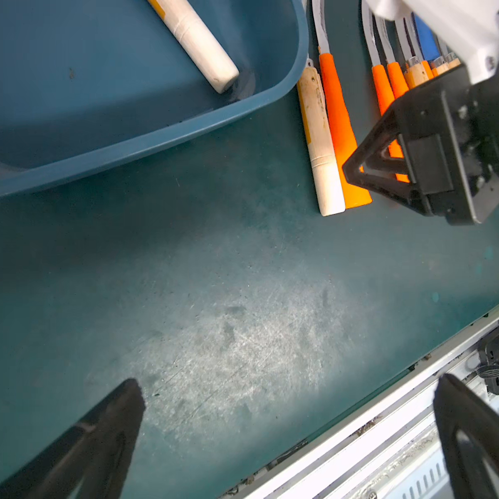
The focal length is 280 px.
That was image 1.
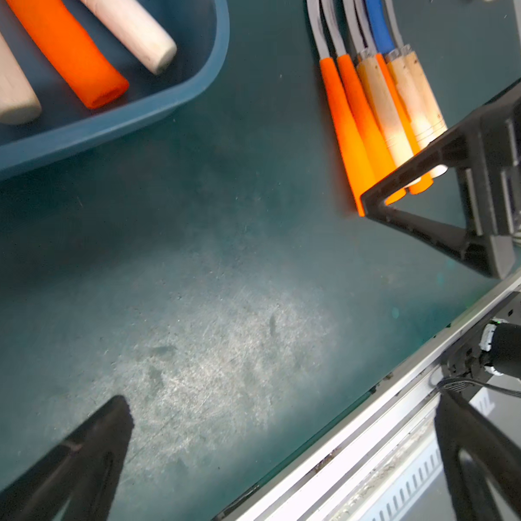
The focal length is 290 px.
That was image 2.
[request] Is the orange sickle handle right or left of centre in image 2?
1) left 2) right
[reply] 1)
